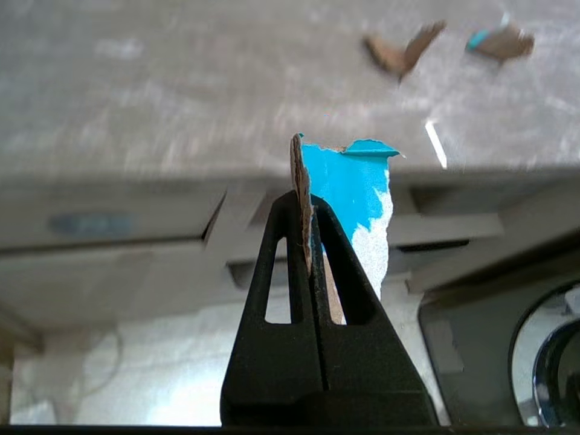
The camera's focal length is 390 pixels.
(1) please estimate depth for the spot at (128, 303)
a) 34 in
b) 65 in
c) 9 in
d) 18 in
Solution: a
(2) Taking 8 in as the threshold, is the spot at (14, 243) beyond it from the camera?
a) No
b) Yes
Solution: b
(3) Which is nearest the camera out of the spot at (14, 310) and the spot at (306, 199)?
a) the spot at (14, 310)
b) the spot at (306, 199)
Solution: b
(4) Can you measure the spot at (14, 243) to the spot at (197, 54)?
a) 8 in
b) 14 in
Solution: b
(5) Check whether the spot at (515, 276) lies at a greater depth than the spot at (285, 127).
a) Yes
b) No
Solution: a
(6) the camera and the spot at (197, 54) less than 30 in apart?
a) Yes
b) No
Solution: a
